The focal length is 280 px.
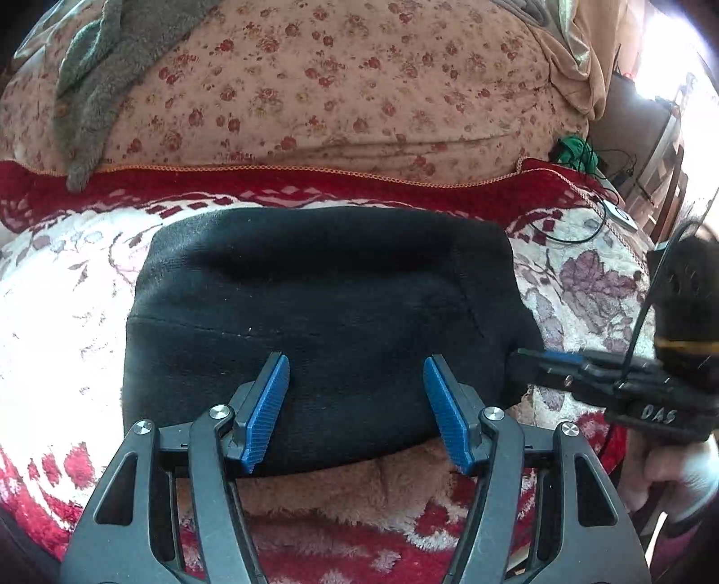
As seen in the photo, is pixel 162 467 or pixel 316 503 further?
pixel 316 503

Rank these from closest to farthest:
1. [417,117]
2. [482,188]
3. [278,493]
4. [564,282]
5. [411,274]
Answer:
[278,493]
[411,274]
[564,282]
[417,117]
[482,188]

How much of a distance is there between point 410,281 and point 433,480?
0.395ft

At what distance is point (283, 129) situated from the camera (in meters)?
0.353

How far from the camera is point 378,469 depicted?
0.132 m

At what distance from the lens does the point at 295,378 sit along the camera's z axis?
4.54 inches

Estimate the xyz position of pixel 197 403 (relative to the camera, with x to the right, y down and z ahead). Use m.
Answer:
(-0.067, 0.046, 0.095)

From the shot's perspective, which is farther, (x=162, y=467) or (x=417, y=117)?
(x=417, y=117)

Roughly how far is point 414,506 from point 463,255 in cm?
15.9

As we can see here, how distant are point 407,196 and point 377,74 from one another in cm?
23.8

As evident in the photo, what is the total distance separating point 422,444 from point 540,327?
186 mm

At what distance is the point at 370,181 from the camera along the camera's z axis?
0.412m

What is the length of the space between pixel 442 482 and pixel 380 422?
2.81 inches

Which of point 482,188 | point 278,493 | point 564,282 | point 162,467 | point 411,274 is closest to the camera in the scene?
point 162,467

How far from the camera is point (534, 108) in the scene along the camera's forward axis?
44.0 centimetres

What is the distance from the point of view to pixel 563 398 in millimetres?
189

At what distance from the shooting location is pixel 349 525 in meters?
0.109

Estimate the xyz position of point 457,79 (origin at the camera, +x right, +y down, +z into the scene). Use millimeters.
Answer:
(206, -436, 407)

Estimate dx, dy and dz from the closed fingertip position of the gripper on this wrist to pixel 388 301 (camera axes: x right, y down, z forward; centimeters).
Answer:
(1.7, -3.1, 1.5)

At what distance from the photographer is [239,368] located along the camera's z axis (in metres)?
0.110

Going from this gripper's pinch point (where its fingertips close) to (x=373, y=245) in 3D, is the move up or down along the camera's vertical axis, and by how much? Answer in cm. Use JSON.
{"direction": "up", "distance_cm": 6.3}

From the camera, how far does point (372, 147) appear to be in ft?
1.304

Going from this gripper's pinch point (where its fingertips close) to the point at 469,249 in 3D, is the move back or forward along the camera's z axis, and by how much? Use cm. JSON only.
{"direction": "forward", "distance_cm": 4.2}

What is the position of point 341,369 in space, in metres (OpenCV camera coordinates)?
(-0.007, 0.034, 0.121)

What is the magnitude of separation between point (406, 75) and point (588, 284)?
1.547 feet

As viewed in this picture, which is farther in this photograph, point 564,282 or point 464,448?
point 564,282

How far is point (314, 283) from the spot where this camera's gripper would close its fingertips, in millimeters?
48
